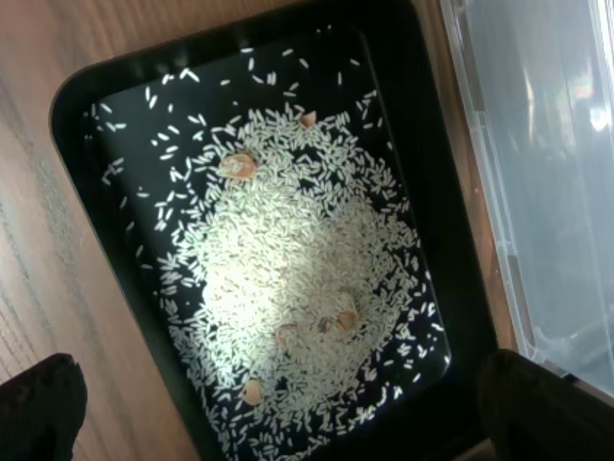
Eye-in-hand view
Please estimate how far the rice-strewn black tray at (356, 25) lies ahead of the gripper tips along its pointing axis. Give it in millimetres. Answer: That'd be 224 mm.
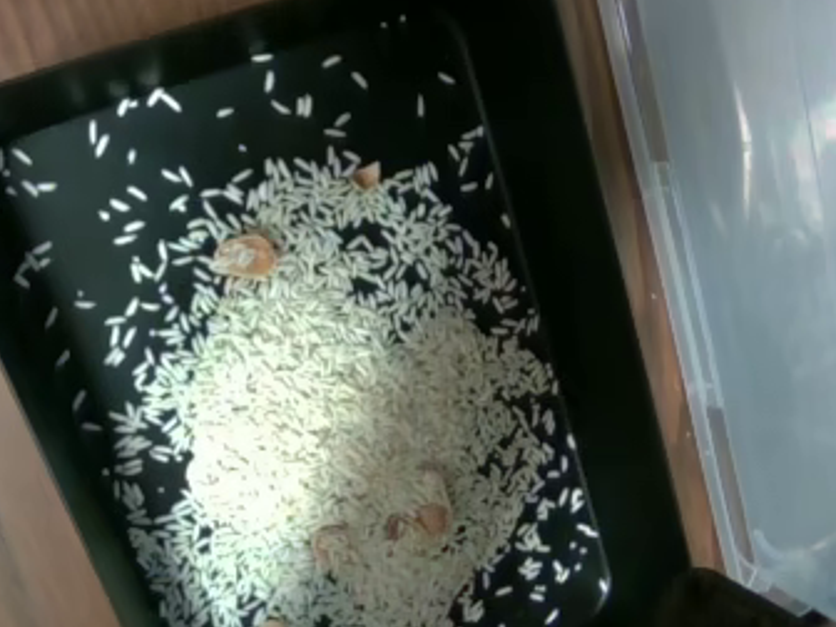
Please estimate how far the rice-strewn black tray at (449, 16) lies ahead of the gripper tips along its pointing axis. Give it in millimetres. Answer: That'd be 224 mm.
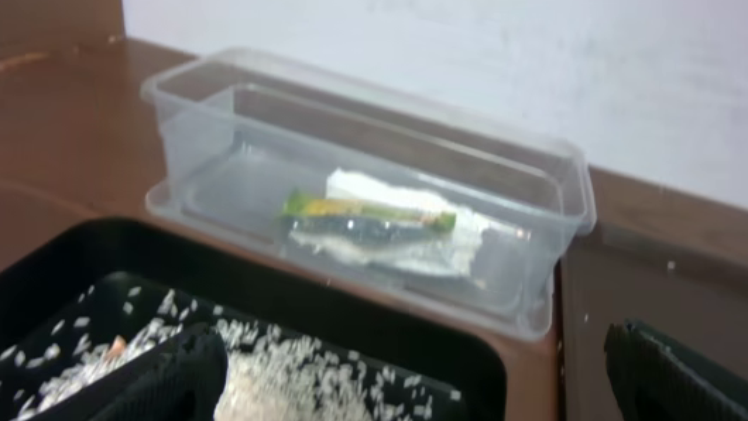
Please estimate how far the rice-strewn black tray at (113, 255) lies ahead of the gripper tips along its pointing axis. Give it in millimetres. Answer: That'd be 175 mm.
